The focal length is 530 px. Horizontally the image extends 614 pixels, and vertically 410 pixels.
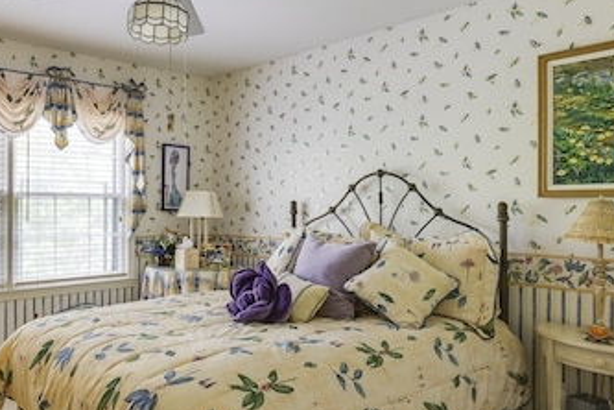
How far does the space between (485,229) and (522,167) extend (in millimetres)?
426

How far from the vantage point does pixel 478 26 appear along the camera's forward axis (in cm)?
346

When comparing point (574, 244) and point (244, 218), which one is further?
point (244, 218)

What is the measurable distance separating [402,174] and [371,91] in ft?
2.17

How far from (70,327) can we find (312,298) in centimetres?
125

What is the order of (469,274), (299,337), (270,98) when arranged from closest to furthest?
1. (299,337)
2. (469,274)
3. (270,98)

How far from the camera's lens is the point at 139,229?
4546 mm

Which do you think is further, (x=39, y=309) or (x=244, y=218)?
(x=244, y=218)

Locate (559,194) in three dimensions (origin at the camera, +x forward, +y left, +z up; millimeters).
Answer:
(3167, -1342, 53)

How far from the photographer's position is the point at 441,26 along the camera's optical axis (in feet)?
11.9

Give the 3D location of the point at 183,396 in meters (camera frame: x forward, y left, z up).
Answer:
(1.76, 0.43, -0.65)

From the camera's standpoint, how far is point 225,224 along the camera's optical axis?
5.06 m

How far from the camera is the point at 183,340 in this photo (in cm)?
233

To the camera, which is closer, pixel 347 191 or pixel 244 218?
pixel 347 191

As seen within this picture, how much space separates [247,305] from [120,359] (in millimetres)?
832

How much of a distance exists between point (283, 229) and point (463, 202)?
5.19 ft

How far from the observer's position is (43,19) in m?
3.34

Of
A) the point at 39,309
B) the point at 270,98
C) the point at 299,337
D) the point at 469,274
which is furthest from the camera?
the point at 270,98

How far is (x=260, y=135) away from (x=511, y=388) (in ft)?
9.10

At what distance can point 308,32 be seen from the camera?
3.91 m

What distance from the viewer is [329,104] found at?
4246mm

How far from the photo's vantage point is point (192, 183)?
5013mm

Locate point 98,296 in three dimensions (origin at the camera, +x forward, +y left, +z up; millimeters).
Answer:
(4268, 1764, -772)
